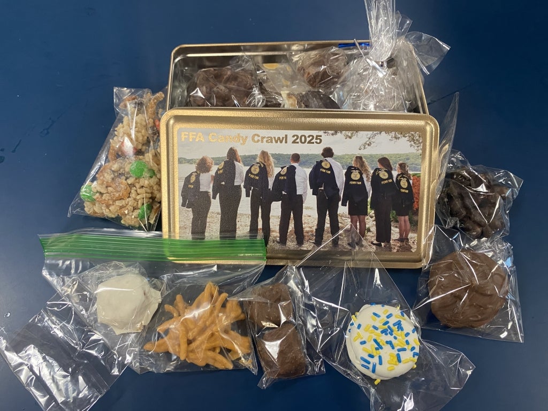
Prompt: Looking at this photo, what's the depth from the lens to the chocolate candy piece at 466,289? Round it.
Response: about 42 cm

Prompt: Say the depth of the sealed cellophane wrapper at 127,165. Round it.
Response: about 44 cm

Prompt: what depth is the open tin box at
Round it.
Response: about 43 cm

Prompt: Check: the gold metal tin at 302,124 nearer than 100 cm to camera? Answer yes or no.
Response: yes

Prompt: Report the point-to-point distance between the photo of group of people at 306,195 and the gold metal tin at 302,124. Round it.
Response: about 5 cm

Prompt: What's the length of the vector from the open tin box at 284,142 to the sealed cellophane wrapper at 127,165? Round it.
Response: about 12 cm

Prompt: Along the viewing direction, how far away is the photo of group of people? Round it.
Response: about 44 cm

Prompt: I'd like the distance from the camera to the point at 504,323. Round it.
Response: about 43 cm

